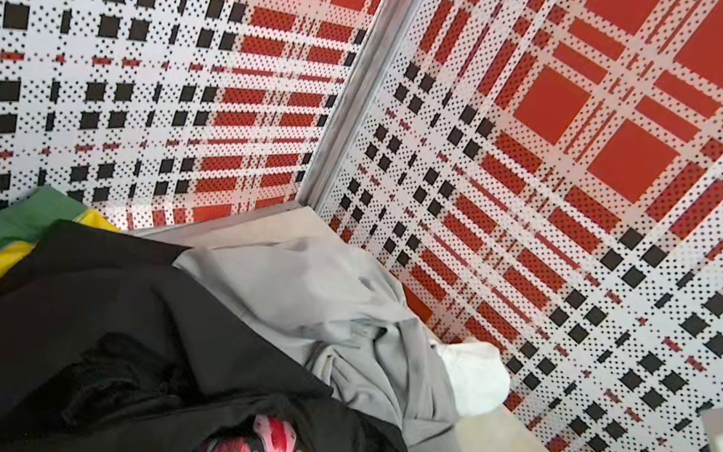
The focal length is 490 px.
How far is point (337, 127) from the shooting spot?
2.665ft

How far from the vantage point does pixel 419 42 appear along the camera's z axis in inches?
28.62

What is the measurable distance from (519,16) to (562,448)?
560 mm

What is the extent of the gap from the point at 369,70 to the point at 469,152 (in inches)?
7.64

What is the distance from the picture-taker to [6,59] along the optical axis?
0.407 meters

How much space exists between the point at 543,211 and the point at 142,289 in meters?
0.518

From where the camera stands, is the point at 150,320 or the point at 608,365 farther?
the point at 608,365

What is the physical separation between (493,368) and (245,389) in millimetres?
382

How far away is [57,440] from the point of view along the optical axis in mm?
328

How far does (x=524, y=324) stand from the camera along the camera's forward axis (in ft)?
2.340

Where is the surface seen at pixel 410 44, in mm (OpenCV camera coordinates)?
(70, -250, 737)

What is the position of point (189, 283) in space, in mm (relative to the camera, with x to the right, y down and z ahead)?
(-138, 43, 382)

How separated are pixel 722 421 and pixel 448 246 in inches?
20.14

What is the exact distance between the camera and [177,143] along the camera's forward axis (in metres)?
0.616

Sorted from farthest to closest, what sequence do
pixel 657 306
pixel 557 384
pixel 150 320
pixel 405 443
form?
pixel 557 384 → pixel 657 306 → pixel 405 443 → pixel 150 320

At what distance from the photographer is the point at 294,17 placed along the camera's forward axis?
24.11 inches

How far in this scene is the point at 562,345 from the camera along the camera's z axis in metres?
0.688

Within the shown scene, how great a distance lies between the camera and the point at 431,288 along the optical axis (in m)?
0.790

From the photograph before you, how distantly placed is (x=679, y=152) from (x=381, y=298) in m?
0.384

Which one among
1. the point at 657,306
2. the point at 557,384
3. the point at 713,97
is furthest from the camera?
the point at 557,384

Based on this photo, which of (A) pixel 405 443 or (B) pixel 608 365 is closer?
(A) pixel 405 443

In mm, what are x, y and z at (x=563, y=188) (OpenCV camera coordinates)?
(260, -44, 651)

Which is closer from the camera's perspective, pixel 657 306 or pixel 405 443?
pixel 405 443
